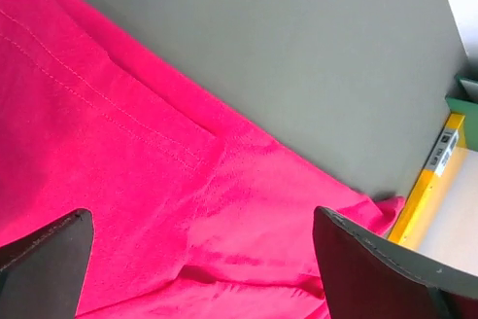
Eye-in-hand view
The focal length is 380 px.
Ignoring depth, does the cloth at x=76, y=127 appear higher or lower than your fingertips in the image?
Higher

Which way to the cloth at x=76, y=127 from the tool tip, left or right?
left

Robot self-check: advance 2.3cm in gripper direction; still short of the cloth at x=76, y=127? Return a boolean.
True

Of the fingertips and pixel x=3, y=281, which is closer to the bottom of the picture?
Pixel x=3, y=281

